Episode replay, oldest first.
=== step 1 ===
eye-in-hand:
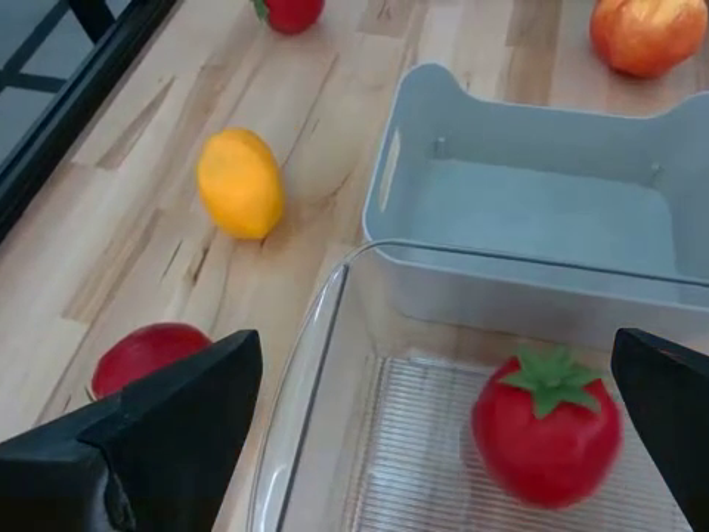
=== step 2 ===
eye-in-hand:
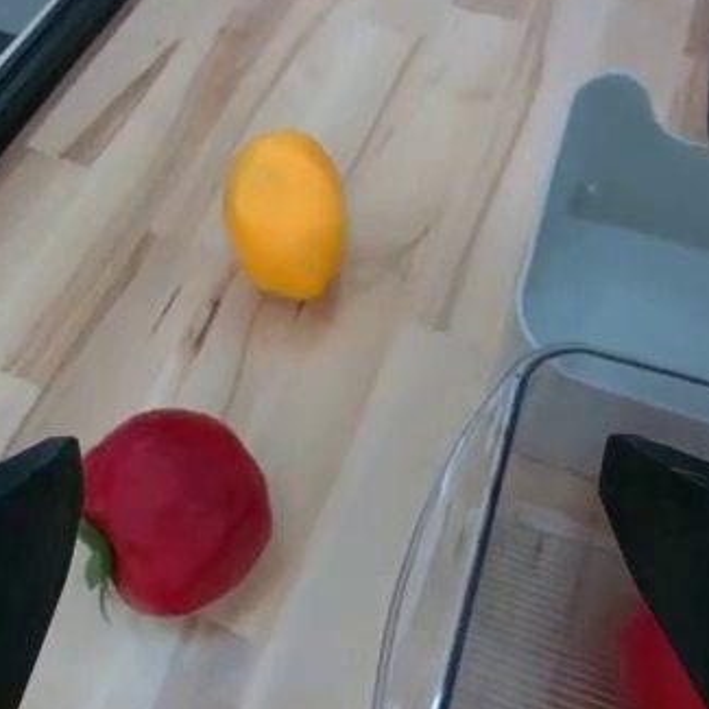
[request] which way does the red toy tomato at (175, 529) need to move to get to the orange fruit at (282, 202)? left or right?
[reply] Right.
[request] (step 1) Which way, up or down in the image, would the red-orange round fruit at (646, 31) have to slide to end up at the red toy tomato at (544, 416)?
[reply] Down.
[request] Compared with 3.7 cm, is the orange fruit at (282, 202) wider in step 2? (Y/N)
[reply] Y.
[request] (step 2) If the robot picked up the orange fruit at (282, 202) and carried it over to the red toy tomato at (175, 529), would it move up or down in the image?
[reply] Down.
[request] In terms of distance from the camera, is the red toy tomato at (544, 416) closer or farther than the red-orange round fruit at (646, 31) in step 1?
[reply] Closer.
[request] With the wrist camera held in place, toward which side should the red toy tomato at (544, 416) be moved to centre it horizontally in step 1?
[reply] Left.
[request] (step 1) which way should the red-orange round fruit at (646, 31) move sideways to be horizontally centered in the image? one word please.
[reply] Left.
